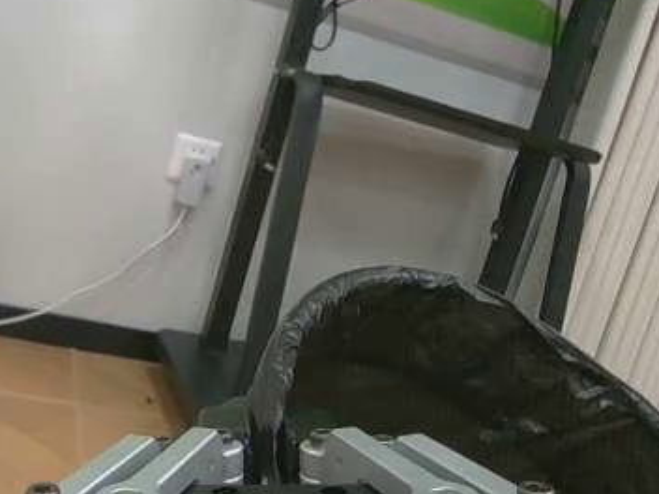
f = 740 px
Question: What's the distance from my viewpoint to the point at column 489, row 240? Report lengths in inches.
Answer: 61.9 inches

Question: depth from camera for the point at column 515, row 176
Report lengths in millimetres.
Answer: 1443 millimetres

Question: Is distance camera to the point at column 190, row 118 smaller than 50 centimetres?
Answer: No

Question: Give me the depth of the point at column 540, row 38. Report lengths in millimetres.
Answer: 1501 millimetres

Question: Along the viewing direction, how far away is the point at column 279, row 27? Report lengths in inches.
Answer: 51.7 inches

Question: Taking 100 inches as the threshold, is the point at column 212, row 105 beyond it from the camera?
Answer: No

